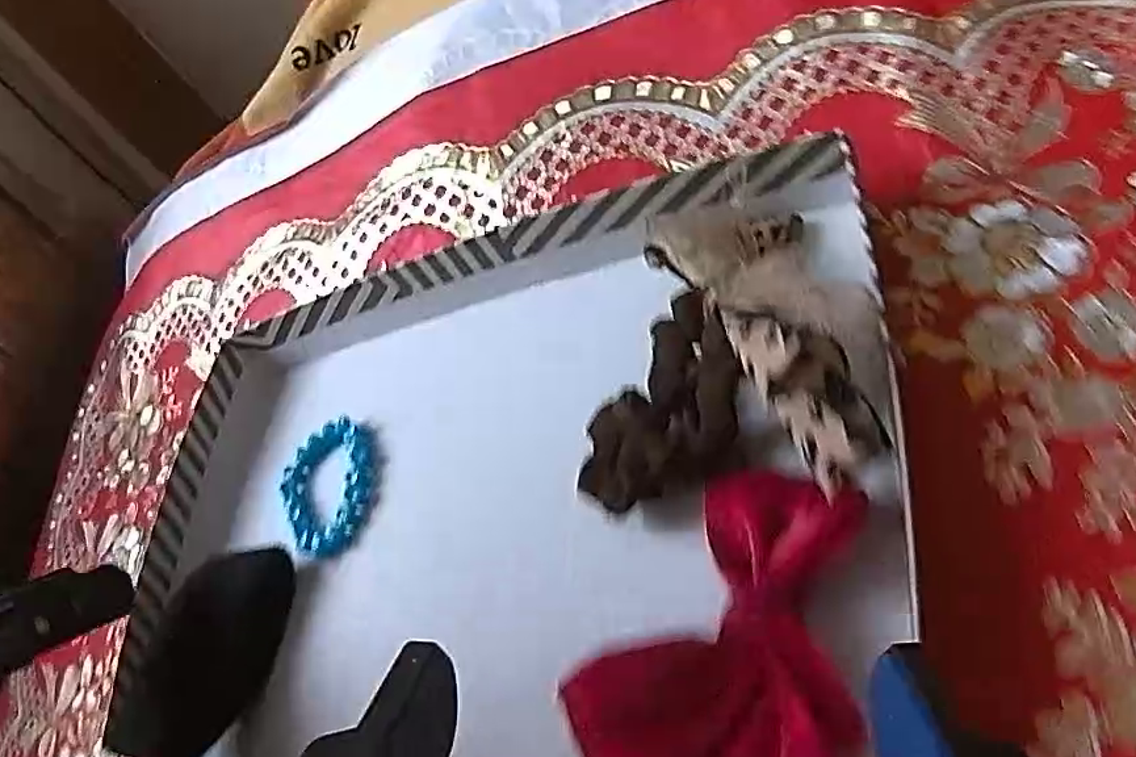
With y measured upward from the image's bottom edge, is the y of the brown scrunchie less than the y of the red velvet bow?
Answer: No.
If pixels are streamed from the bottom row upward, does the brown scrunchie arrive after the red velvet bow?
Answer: Yes.
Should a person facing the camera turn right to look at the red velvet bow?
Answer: No.
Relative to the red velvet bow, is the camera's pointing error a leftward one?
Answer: Yes.
